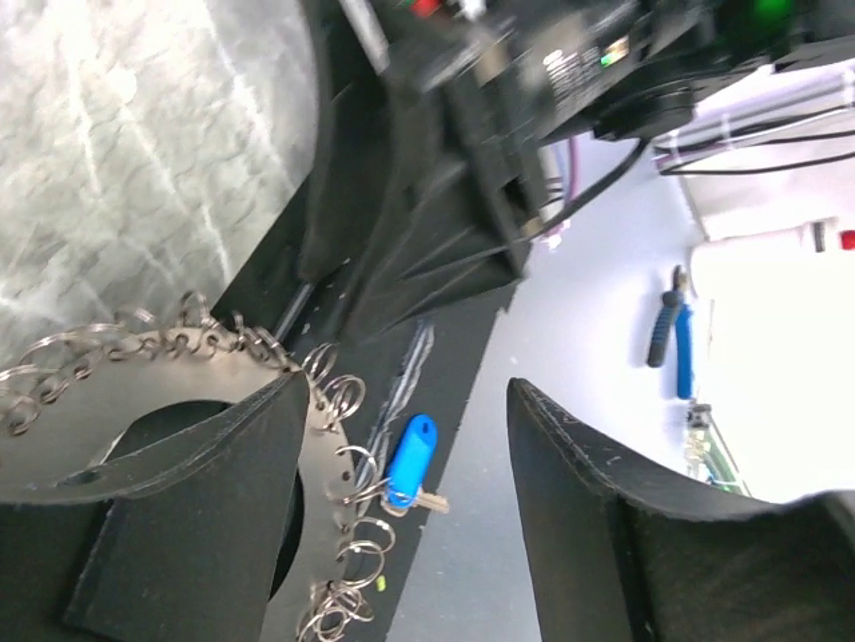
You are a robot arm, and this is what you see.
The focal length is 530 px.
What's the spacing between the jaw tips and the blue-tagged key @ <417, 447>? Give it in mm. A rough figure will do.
about 127 mm

